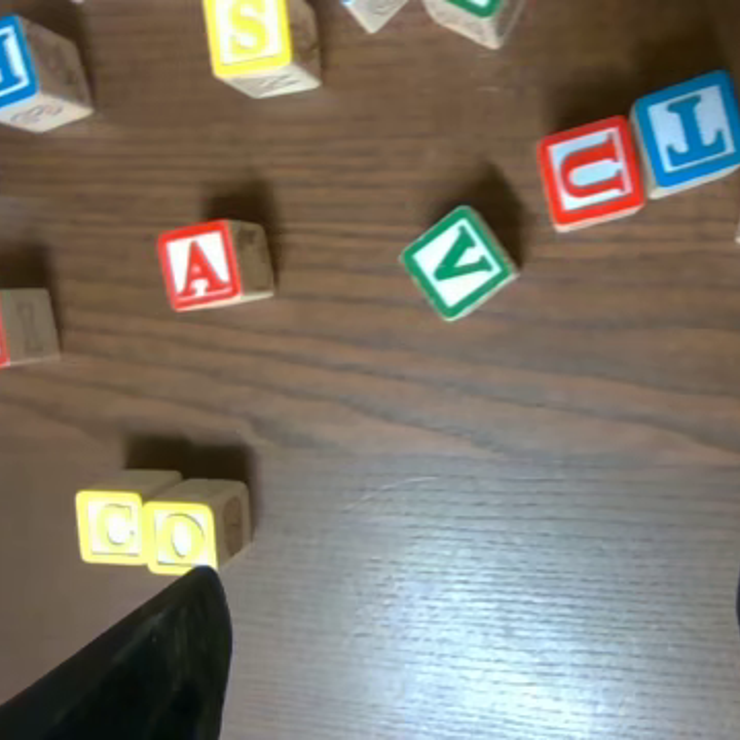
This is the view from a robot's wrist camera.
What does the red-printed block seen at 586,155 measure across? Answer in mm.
about 31 millimetres
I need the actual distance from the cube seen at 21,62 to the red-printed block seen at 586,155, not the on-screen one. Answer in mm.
about 212 millimetres
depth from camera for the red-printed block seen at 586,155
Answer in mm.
about 218 millimetres
